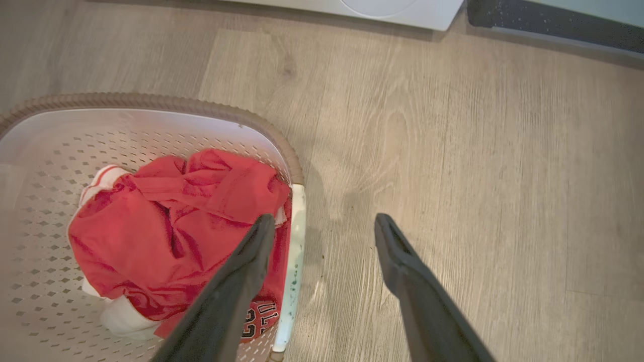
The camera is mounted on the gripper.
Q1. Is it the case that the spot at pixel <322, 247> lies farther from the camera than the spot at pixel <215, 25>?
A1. no

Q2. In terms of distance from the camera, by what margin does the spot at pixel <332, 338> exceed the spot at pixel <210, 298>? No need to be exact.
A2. 24 centimetres, approximately.

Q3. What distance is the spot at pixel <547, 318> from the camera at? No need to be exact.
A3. 30 centimetres from the camera.

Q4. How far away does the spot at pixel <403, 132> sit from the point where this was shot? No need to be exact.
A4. I'd estimate 35 centimetres.

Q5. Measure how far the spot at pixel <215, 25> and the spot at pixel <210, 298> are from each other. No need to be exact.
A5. Around 45 centimetres, point to point.

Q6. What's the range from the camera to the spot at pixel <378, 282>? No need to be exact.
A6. Close to 32 centimetres.

